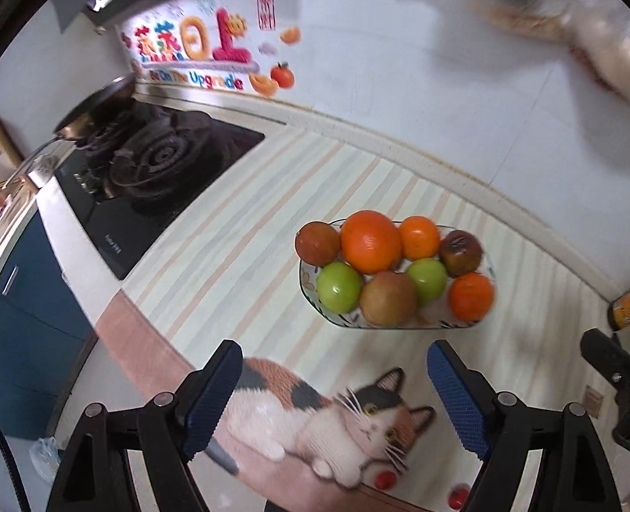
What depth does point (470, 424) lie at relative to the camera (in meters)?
0.065

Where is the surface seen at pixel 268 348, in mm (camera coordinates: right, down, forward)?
(-60, 116, 328)

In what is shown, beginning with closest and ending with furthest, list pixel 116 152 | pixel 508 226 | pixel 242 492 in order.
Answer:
pixel 242 492 → pixel 508 226 → pixel 116 152

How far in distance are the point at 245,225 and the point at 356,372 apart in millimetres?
273

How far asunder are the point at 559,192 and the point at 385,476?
0.489 m

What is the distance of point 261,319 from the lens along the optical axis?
34.8 cm

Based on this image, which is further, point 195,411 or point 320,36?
point 320,36

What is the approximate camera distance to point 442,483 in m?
0.225

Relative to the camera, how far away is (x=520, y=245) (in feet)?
1.287

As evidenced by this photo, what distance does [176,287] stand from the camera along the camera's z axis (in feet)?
1.221

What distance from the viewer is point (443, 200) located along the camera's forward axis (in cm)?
44.1

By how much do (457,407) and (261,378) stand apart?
0.278m

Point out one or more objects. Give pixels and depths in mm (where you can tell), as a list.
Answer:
- kiwi (388, 298): 282 mm
- pan (95, 107)
- oval patterned bowl (307, 283): 344 mm
- gas stove (153, 161): 494 mm

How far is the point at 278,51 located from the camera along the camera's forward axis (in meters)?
0.420

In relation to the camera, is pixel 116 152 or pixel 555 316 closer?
pixel 555 316

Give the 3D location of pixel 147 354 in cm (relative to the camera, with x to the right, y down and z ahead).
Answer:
(-24.3, 13.7, 32.2)

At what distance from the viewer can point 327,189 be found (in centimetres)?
45.5

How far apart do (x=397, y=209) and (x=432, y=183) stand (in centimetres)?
10.6
